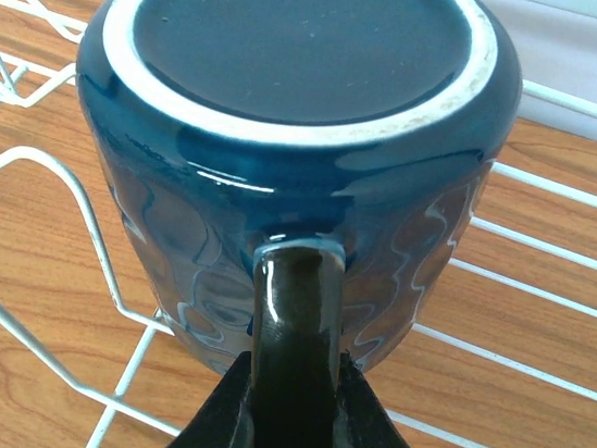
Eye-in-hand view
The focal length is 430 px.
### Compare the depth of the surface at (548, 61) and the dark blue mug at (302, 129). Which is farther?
surface at (548, 61)

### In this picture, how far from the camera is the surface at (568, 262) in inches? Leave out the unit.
7.5

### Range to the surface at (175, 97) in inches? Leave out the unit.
2.8

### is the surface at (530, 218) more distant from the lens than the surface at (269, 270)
Yes.

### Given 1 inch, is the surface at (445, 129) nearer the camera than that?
No.

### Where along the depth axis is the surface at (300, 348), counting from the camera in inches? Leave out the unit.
2.7

